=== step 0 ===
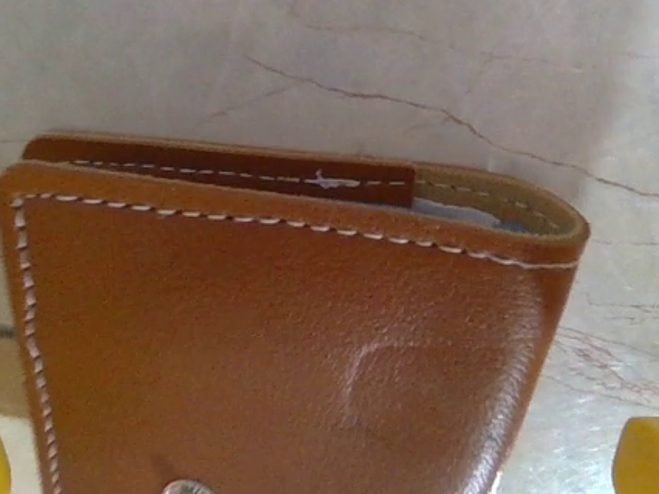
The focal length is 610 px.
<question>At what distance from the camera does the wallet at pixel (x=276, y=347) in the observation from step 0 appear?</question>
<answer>around 80 mm</answer>
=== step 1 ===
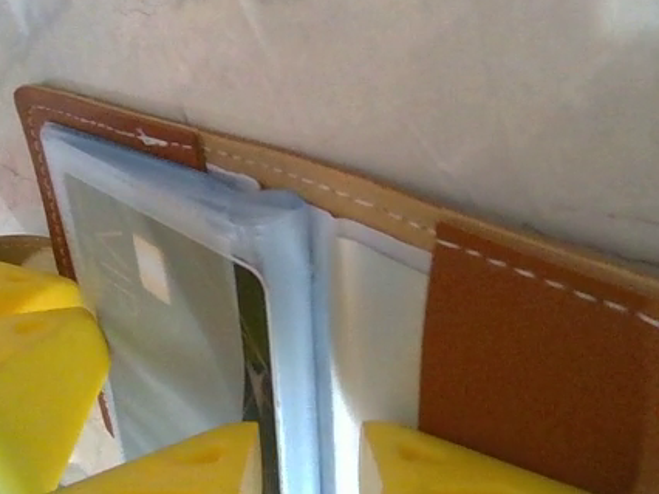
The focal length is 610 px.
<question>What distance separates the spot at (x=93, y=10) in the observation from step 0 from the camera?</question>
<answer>around 78 mm</answer>
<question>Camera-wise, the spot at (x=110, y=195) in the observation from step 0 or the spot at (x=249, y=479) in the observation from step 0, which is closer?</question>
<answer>the spot at (x=110, y=195) in the observation from step 0</answer>
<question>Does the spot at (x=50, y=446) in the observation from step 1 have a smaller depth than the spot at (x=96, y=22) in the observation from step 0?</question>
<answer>no</answer>
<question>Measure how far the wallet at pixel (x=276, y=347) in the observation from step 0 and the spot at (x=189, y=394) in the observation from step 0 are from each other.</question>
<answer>around 16 mm</answer>
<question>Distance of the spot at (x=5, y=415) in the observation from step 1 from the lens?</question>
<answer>around 101 mm</answer>
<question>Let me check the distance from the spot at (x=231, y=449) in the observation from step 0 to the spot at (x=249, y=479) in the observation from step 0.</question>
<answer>around 6 mm</answer>
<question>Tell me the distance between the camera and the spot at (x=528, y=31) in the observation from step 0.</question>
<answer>around 76 mm</answer>
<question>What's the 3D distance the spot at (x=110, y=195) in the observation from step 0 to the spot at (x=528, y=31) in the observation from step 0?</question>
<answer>around 55 mm</answer>
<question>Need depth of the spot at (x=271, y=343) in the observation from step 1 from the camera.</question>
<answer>around 85 mm</answer>
